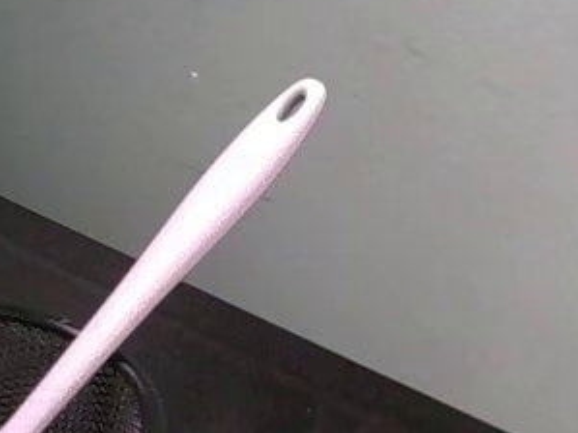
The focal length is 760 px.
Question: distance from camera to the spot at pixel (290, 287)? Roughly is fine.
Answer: 78 centimetres

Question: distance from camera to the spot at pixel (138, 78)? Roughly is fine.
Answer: 77 centimetres

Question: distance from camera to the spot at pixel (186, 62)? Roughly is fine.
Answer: 75 centimetres

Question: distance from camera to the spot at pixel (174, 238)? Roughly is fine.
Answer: 20 centimetres

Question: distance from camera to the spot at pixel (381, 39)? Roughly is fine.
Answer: 69 centimetres

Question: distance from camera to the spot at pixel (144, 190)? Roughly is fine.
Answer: 81 centimetres

